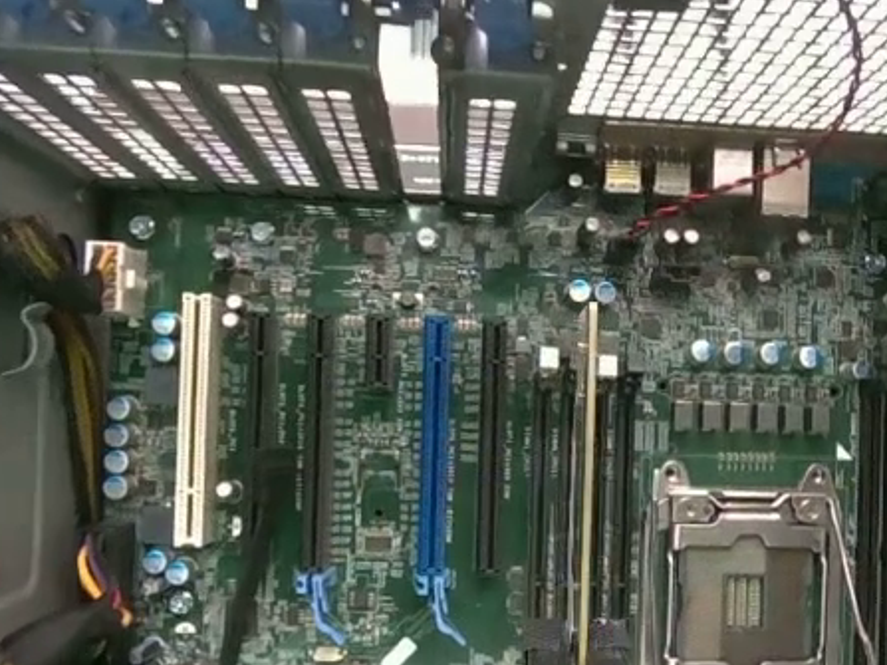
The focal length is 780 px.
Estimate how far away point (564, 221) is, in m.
0.291
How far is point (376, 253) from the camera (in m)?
0.283
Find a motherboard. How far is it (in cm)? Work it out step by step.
Pixel: (399, 358)
Opposite edges: (110, 500), (853, 465)
Span in pixels = sqrt((853 - 110)^2 + (500 - 465)^2) = 744 px
Physical span ≈ 27.2 cm
Depth = focal length * physical span / span in pixels = 780 * 27.2 / 744 = 28.5 cm
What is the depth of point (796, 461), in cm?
29.7
